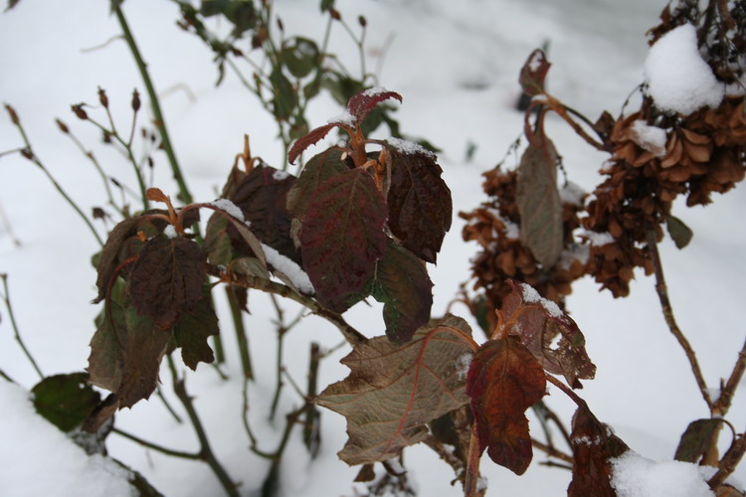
The physical width of the thin twig seen at (671, 319) comes out to 6 mm.
Measured from the camera, the brown dried flower cluster seen at (510, 248) is 517 mm away.
The brown dried flower cluster seen at (510, 248) is approximately 86 mm in width.
From the look of it, the brown withered leaf seen at (398, 392) is 344 mm from the camera.
